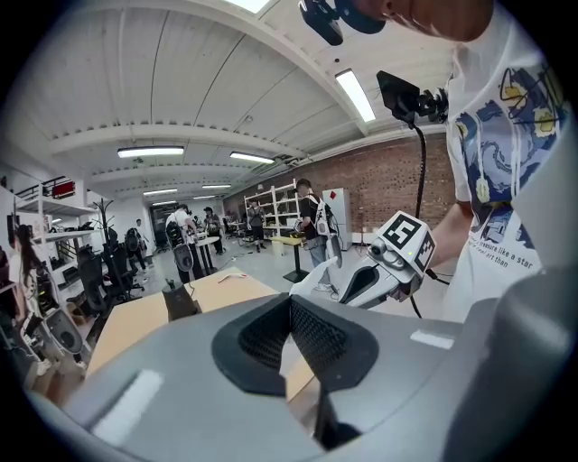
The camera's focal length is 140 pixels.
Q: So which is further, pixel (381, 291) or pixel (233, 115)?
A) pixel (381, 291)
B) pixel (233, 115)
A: B
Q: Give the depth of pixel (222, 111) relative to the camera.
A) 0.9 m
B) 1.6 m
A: B
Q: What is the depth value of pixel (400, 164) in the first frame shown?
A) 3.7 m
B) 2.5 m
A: B
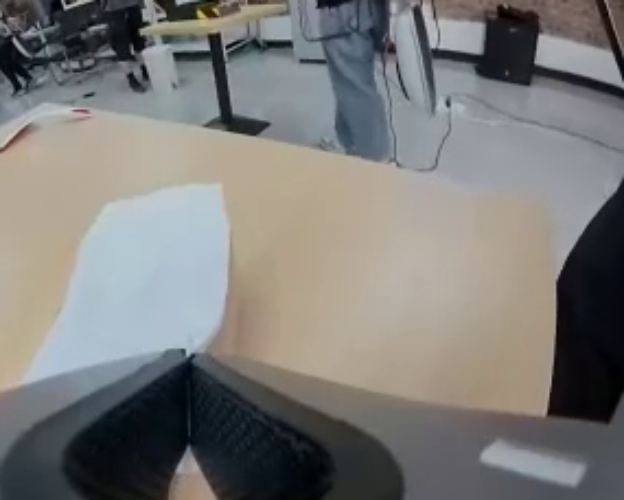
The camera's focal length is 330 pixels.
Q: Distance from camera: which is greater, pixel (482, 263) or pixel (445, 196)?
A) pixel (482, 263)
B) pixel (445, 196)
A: B
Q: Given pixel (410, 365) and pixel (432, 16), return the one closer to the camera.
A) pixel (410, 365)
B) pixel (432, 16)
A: A
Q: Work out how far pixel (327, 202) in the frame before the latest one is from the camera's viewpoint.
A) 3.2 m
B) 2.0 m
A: A
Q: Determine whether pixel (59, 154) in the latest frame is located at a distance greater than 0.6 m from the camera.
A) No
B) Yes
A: A
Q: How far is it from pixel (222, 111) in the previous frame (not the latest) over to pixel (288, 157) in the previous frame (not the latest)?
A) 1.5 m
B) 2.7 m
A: B
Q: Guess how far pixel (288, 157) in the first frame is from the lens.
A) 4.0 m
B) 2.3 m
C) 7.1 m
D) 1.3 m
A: A
